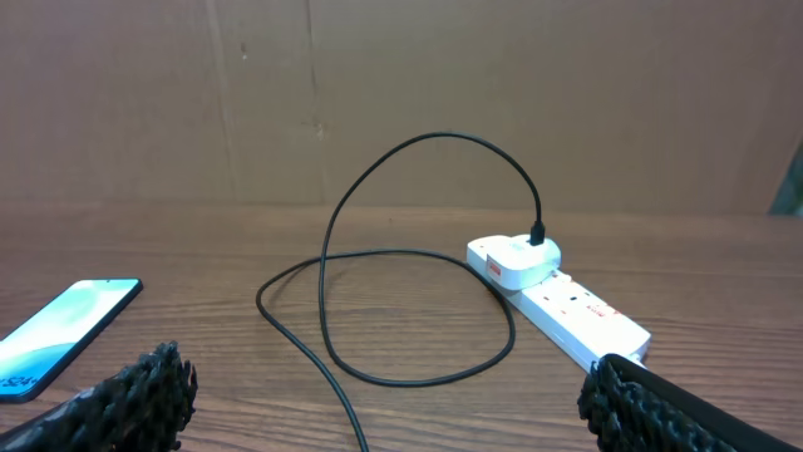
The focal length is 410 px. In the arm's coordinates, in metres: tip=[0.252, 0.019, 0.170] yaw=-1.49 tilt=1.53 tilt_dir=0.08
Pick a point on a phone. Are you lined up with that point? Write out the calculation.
Phone: at (43, 345)
Spot straight below the gripper: below the image
Error right in the image ≈ -0.316 m
Error up in the image ≈ 0.200 m
Image right, in the arm's axes = (cos(yaw), sin(yaw)) = (cos(-1.49), sin(-1.49)) = (0.081, -0.997)
Image up, in the arm's axes = (-sin(yaw), cos(yaw)) = (0.997, 0.081)
Move = error right · image right + error up · image up = -0.316 · (0.081, -0.997) + 0.200 · (0.997, 0.081) = (0.174, 0.331) m
Target = tip + move = (0.252, 0.019) + (0.174, 0.331) = (0.426, 0.350) m
Length of the move = √(0.174² + 0.331²) = 0.374 m
Lined up (within 0.02 m)? 0.374 ≥ 0.02, so no
